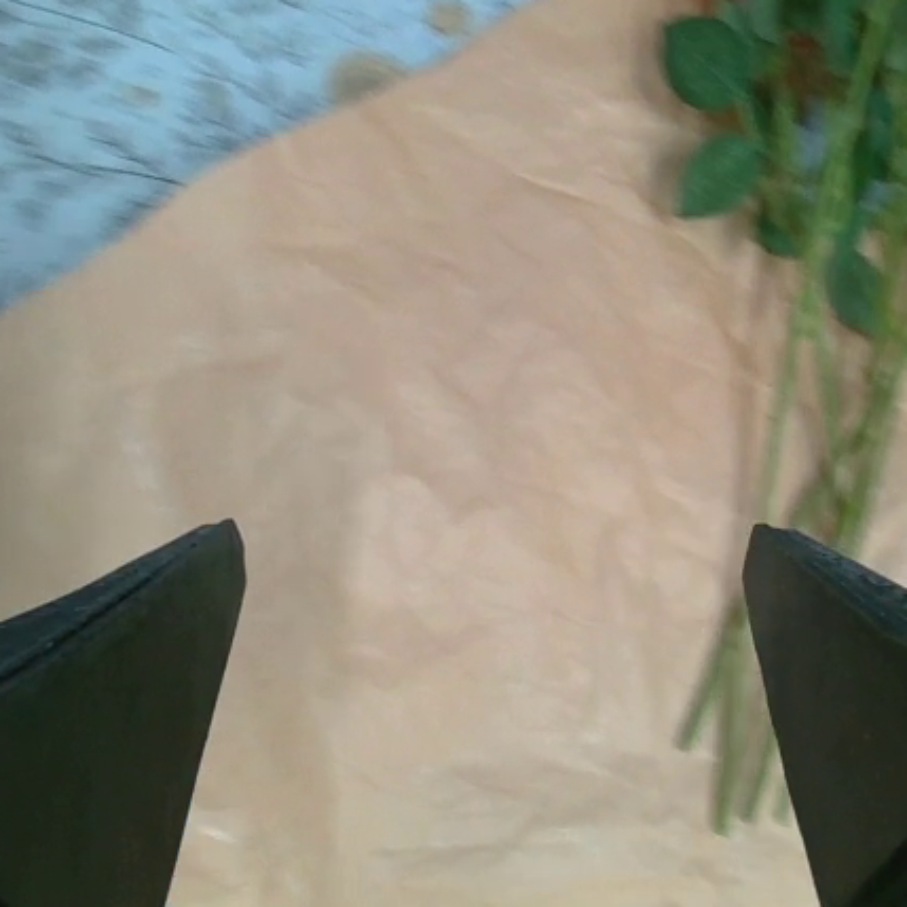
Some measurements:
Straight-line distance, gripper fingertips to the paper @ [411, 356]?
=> 21.9 centimeters.
